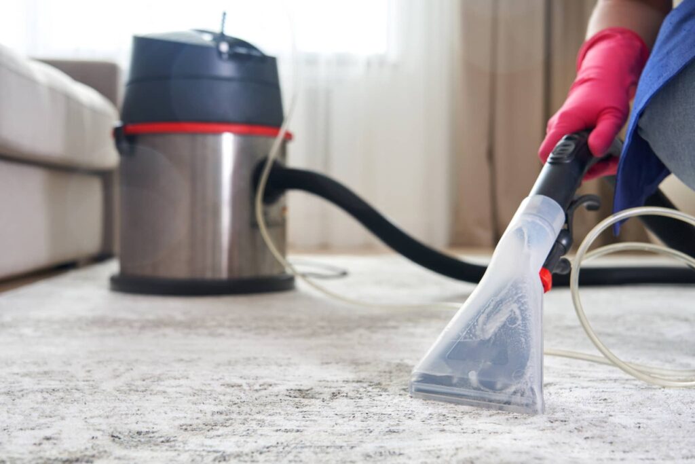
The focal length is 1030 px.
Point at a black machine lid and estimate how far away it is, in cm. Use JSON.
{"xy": [201, 81], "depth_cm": 192.1}
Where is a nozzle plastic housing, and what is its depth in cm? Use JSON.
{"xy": [499, 324], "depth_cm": 116.4}
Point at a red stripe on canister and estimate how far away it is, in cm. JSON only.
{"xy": [202, 128], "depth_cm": 194.0}
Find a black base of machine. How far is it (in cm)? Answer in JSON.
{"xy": [201, 285], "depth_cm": 193.5}
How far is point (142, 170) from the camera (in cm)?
197.3
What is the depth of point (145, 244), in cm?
197.3
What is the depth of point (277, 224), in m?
2.06
